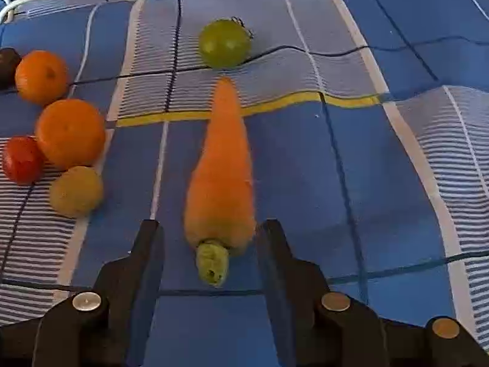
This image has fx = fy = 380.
A mislabeled point sits on the tomato at 23,162 although it was supposed to mark the carrot at 219,206. Is the mistake an offset to the right or left?
Left.
If the tomato at 23,162 were pushed toward the right edge of the photo, would it get horizontally farther from the carrot at 219,206?
No.
Should a person facing the camera turn right to look at the blue checked cloth at 466,137?
No.
